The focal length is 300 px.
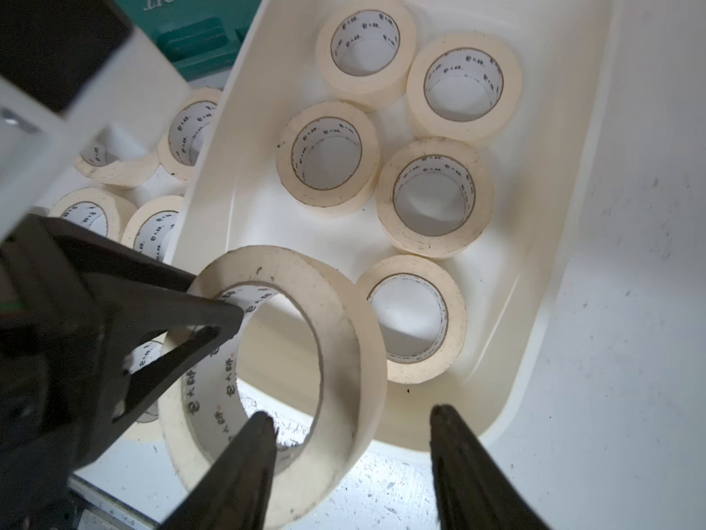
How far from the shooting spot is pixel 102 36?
0.247 feet

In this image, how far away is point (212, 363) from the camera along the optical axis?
165 mm

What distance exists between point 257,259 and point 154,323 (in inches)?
1.86

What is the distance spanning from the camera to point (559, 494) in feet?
0.934

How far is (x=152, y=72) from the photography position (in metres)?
0.086

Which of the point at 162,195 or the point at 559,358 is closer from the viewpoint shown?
the point at 559,358

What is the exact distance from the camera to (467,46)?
320mm

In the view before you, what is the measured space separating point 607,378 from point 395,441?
8.75 inches

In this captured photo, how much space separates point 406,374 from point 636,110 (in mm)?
359

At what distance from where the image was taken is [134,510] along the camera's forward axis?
1.086ft

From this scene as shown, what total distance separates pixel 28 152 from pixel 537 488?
40.1cm

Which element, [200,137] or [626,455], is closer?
[626,455]

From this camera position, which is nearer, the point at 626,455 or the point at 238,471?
the point at 238,471

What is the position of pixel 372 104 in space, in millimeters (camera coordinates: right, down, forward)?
(22, -176, 347)

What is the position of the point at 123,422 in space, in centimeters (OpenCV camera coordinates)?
(-9.1, 5.7, 11.5)

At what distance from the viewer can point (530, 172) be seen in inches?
12.82

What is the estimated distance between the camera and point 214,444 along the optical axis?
0.151m
